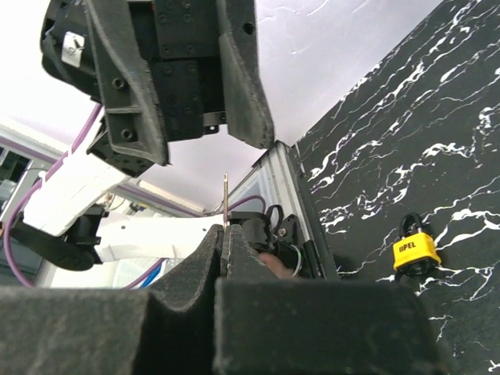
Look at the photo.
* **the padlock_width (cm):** 4.6
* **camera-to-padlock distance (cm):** 38.9
